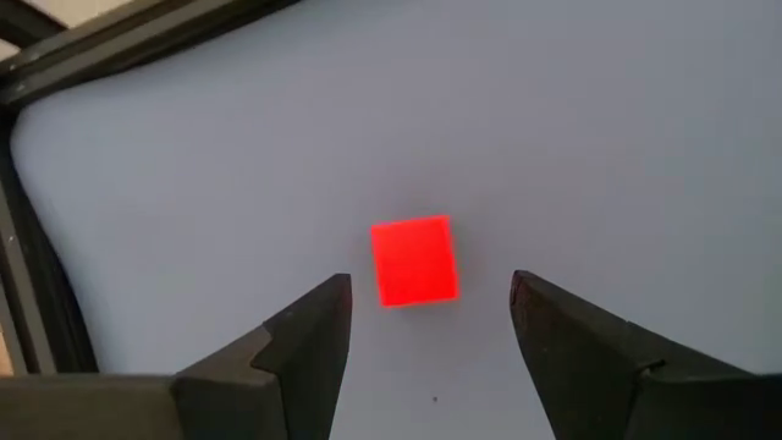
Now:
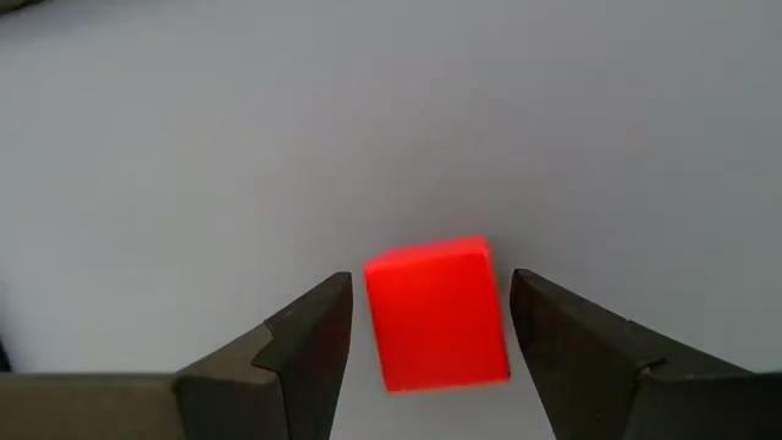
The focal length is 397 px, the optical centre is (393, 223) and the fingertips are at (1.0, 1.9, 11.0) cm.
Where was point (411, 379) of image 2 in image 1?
[399, 298]
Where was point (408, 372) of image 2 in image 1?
[398, 293]
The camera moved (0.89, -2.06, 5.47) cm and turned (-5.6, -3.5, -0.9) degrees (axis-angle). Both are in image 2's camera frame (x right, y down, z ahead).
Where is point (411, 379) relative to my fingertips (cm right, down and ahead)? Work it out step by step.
Same point in image 1: (399, 298)
Lens distortion: small
Corrected for the turn = (399, 298) rotated by (5.6, 3.5, 0.9) degrees = (422, 259)
Shift in y = 259 - 379 = -120 px
Pixels from centre = 259 - 223 = 36 px
Depth = (focal length * move down - pixels from centre * move ahead) / shift = (397 * (-2.06) - 36 * 5.47) / (-120) = (-817.82 - 196.92) / (-120) = -1014.74 / (-120) = 8.5 cm
Right of the camera = (x - centre x) * depth / focal length = (411 - 393) * 8.5 / 397 = 0.4 cm
Down from the camera = (y - centre y) * depth / focal length = (379 - 223) * 8.5 / 397 = 3.3 cm
Offset = (right, down, depth) - fingertips = (0.4, 3.3, 8.5) - (1.0, 1.9, 11.0) = (-0.6, 1.4, -2.5) cm
Between the fingers? maybe
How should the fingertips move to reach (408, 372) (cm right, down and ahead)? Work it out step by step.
Same point in image 1: (398, 293)
Lens distortion: small
Corrected for the turn = (398, 293) rotated by (5.6, 3.5, 0.9) degrees = (421, 254)
Shift in y = 254 - 372 = -118 px
Pixels from centre = 254 - 223 = 31 px
Depth = (focal length * move down - pixels from centre * move ahead) / shift = (397 * (-2.06) - 31 * 5.47) / (-118) = (-817.82 - 169.57) / (-118) = -987.39 / (-118) = 8.4 cm
Right of the camera = (x - centre x) * depth / focal length = (408 - 393) * 8.4 / 397 = 0.3 cm
Down from the camera = (y - centre y) * depth / focal length = (372 - 223) * 8.4 / 397 = 3.2 cm
Offset = (right, down, depth) - fingertips = (0.3, 3.2, 8.4) - (1.0, 1.9, 11.0) = (-0.7, 1.3, -2.6) cm
Between the fingers? maybe
